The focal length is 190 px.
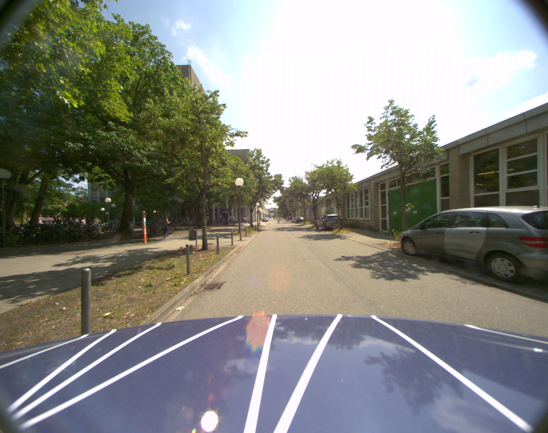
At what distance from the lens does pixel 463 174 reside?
29.0 ft

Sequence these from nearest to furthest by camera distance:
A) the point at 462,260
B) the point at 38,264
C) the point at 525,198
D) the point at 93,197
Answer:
the point at 462,260, the point at 38,264, the point at 525,198, the point at 93,197

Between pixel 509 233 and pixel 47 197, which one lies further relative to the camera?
pixel 47 197

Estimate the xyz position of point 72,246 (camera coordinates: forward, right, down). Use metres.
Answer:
(10.64, -11.19, 1.55)

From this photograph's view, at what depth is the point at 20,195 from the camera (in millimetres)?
17377

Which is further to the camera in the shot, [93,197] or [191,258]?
[93,197]

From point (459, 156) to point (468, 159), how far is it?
392mm

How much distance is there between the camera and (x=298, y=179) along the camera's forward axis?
25.2m

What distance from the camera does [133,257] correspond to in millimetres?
7598

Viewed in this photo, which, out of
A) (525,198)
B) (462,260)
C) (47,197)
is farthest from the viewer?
(47,197)

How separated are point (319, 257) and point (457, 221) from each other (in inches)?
169

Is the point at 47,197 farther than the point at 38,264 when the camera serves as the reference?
Yes

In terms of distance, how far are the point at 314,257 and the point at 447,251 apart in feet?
13.4

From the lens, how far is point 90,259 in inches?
289

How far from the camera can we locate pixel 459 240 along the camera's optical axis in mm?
4964

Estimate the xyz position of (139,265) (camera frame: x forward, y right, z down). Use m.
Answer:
(6.29, -4.45, 1.54)

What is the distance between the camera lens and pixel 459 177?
8.91 meters

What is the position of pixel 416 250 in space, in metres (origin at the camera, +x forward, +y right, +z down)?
(6.45, 4.75, 1.07)

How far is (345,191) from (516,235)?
11.6m

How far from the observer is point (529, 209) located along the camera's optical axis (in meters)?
6.93

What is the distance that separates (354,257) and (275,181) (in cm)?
1862

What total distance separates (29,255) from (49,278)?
220 inches

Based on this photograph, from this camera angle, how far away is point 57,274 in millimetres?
5424
